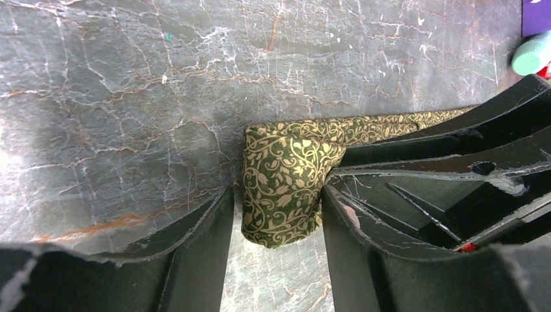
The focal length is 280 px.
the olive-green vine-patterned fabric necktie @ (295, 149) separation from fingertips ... 3.5 centimeters
